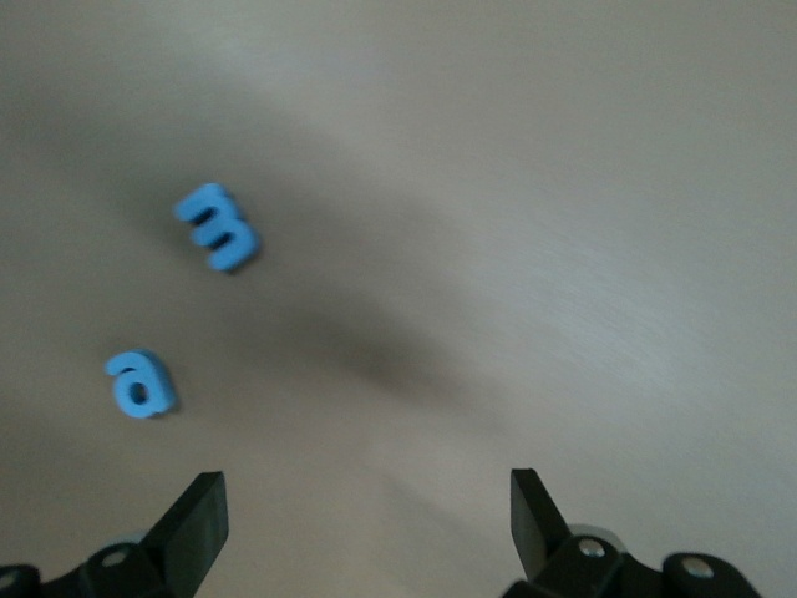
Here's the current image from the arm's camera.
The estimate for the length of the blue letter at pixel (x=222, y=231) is 4 centimetres.
